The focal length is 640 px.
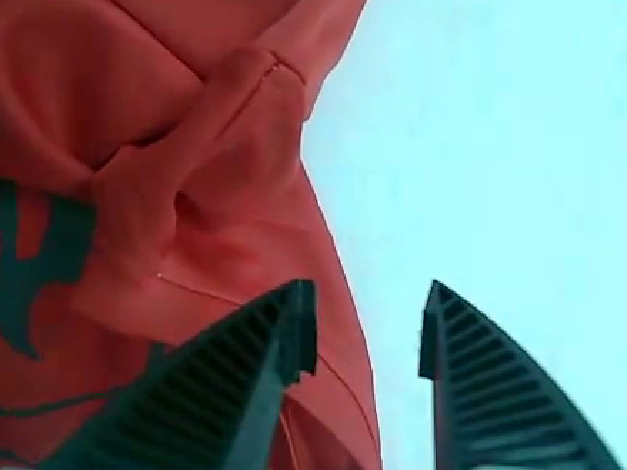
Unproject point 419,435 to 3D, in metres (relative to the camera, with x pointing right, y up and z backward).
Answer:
(0.034, -0.064, -0.208)

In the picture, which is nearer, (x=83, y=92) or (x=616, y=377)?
(x=83, y=92)

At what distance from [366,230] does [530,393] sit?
0.10 meters

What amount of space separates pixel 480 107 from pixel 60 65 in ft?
0.38

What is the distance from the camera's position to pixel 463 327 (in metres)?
0.11

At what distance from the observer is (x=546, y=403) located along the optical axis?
3.69 inches

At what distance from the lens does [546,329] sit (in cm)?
20.1

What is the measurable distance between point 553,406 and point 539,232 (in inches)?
4.36

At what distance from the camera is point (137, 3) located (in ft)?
0.55

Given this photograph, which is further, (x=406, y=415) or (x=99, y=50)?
(x=406, y=415)

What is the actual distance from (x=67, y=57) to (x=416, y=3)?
96mm

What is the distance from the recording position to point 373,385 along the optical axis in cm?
19.5

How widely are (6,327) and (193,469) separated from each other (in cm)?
12.3

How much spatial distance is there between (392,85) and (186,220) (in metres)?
0.07

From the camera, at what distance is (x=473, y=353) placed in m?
0.11

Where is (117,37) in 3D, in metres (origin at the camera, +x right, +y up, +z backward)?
(-0.049, 0.050, -0.165)

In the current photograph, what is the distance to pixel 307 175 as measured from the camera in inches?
7.57

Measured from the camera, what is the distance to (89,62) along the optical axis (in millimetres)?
166

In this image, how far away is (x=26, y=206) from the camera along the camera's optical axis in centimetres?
17.9

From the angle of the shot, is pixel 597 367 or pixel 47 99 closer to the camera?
pixel 47 99

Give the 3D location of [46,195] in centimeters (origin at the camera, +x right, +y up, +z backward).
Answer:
(-7.2, 1.1, -17.8)
